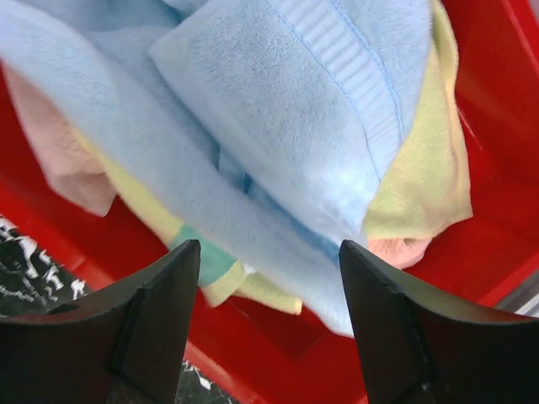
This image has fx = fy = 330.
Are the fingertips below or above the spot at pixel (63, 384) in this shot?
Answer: Above
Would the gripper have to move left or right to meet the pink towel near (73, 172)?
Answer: Left
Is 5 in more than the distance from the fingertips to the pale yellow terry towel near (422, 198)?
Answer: No
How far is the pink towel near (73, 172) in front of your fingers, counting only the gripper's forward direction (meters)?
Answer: ~0.060 m
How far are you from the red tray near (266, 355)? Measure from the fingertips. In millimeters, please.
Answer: ~156 mm
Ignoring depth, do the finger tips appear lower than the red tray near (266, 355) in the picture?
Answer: No
